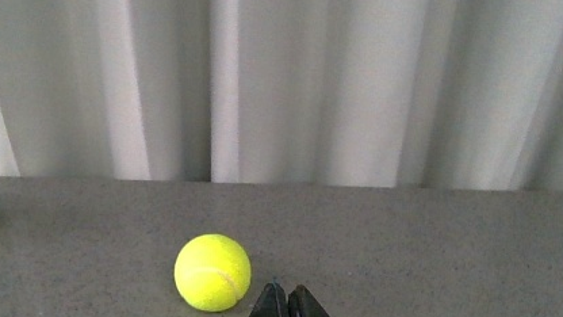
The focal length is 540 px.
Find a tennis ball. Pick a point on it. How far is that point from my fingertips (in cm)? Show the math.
Where the fingertips would meet: at (271, 299), depth ≈ 10.0 cm
Tennis ball: at (211, 266), depth ≈ 45.5 cm
Ahead = object depth − fingertip depth = 45.5 − 10.0 = 35.5 cm
Right of the fingertips ≈ -2.3 cm
Down from the fingertips ≈ 5.1 cm
Total distance = √(ahead² + right² + down²) = √(35.5² + (-2.3)² + 5.1²) = 35.9 cm
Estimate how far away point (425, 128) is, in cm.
67.8
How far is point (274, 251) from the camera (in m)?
0.57
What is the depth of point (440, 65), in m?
0.64
